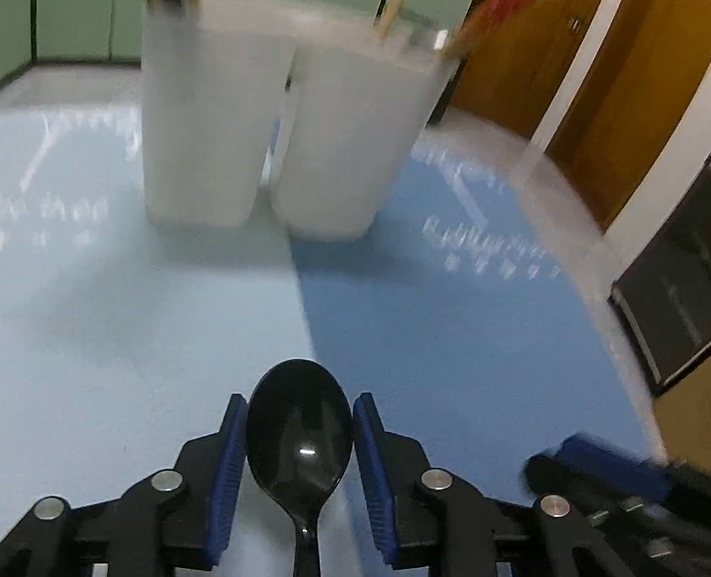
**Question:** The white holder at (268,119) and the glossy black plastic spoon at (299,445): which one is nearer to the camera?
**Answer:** The glossy black plastic spoon, I think.

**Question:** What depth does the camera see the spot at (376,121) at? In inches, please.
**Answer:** 7.2 in or so.

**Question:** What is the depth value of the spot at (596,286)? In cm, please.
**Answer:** Close to 148.0 cm.

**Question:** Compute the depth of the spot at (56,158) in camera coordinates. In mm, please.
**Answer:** Roughly 213 mm.

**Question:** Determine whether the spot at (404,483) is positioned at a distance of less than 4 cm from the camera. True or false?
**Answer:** False

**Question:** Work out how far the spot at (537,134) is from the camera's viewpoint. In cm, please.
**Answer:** Somewhere near 250.7 cm.

